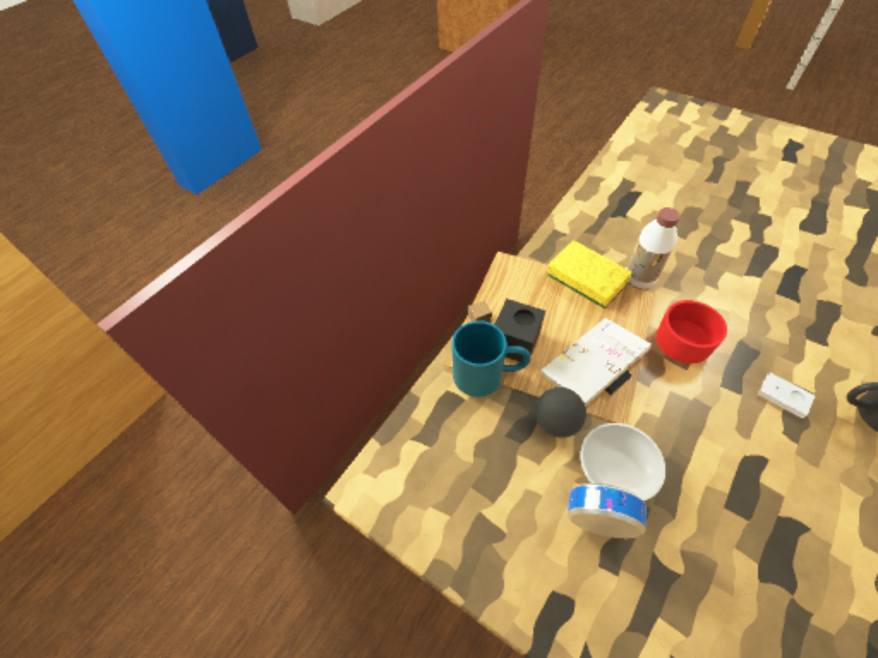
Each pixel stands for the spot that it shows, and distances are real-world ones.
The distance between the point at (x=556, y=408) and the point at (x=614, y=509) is 13.8 cm.
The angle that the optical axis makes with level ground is 54°.
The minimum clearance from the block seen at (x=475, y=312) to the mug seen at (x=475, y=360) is 4.8 cm.
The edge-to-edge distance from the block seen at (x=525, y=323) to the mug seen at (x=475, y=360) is 1.0 cm.
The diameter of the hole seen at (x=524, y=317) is 3.1 cm.
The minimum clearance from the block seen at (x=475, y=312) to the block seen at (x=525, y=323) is 1.7 cm.
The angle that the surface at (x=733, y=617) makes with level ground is 0°.
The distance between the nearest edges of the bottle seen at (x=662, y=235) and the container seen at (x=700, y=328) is 6.8 cm.
